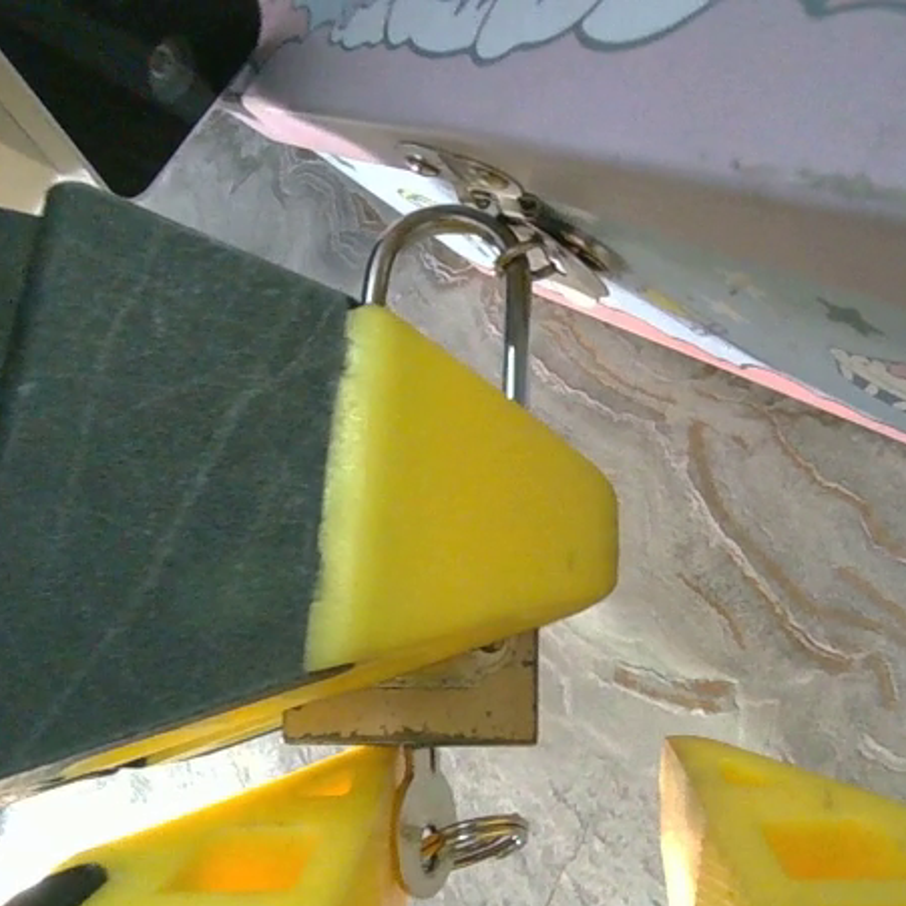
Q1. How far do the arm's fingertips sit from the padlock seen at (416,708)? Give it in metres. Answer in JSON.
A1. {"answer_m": 0.018}

